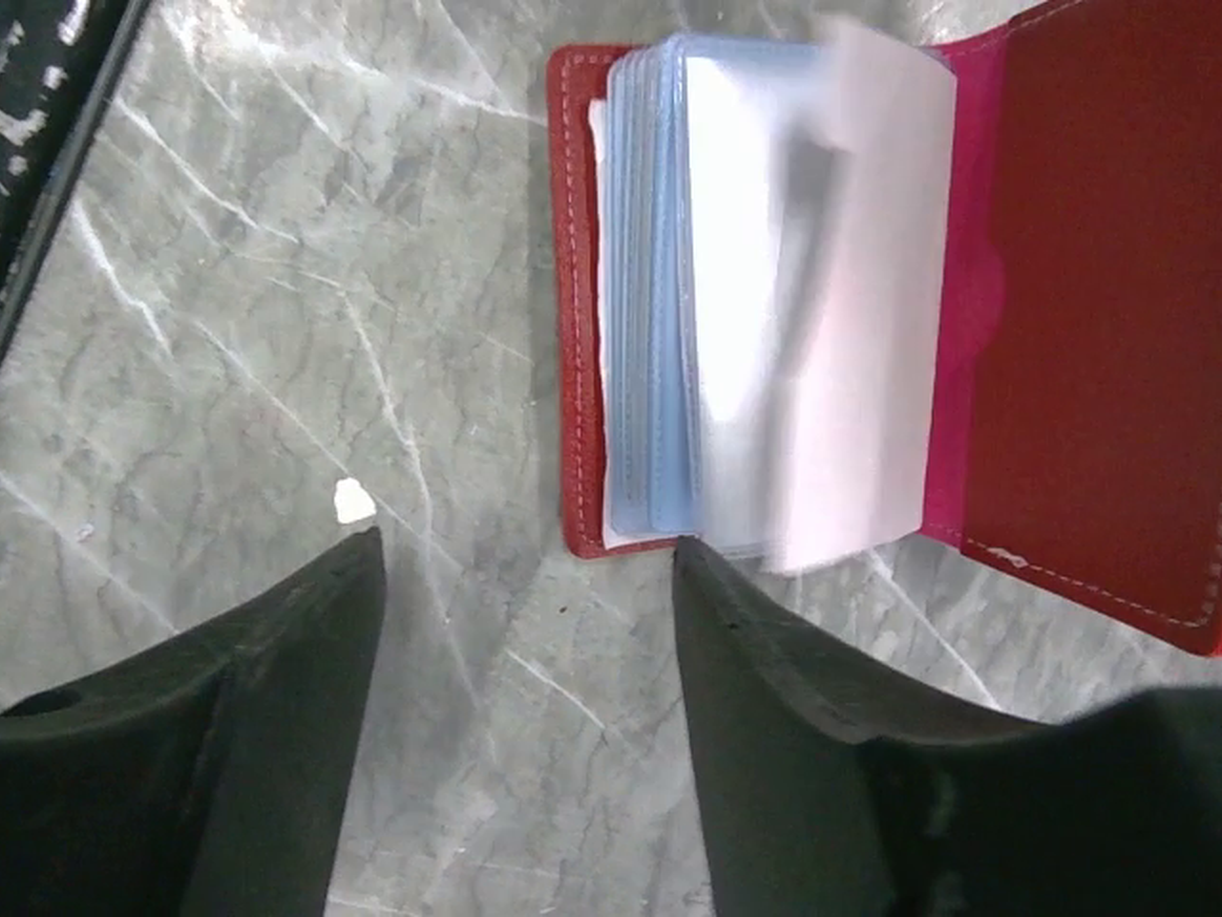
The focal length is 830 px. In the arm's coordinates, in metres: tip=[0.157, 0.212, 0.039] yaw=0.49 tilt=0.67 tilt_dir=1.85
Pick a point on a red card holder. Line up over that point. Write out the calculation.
Red card holder: at (1144, 249)
Going straight down, the gripper lands at: (504, 505)
Error right in the picture: about 0.096 m
Error up in the picture: about 0.053 m
Picture right, in the arm's axes = (cos(yaw), sin(yaw)) = (cos(0.49), sin(0.49)) = (0.882, 0.471)
Picture up, in the arm's axes = (-sin(yaw), cos(yaw)) = (-0.471, 0.882)
Move = error right * picture right + error up * picture up = 0.096 * (0.882, 0.471) + 0.053 * (-0.471, 0.882) = (0.060, 0.092) m
Goal = tip + move = (0.157, 0.212) + (0.060, 0.092) = (0.217, 0.304) m
Length of the move = sqrt(0.060^2 + 0.092^2) = 0.110 m
Already lined up (within 0.02 m)? 0.110 >= 0.02, so no
